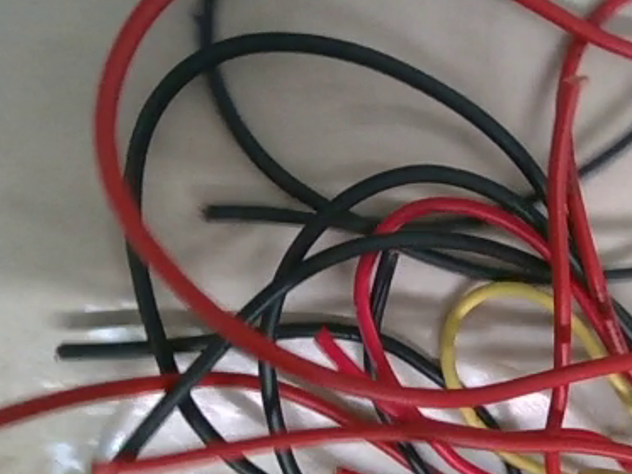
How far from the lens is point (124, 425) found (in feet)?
0.452

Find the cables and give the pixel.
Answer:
(559, 303)

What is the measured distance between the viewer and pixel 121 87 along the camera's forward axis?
0.119 metres

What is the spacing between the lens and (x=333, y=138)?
126mm

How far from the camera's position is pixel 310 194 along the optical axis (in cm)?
12.7

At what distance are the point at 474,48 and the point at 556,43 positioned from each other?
0.056ft

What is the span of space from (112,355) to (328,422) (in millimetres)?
46

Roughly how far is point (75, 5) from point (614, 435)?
14.9 cm

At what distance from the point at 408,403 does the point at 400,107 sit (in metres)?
0.055

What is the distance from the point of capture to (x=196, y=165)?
0.409 ft

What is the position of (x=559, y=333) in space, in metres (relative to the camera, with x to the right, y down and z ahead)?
(0.047, 0.019, 0.123)

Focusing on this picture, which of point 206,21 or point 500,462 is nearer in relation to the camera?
point 206,21

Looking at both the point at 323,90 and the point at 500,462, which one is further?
the point at 500,462

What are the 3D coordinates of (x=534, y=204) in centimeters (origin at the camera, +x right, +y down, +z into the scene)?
(4.5, -0.7, 13.3)

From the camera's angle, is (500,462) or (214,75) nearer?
(214,75)

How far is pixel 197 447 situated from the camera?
140mm

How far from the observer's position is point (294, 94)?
123 mm

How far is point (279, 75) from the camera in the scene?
122mm
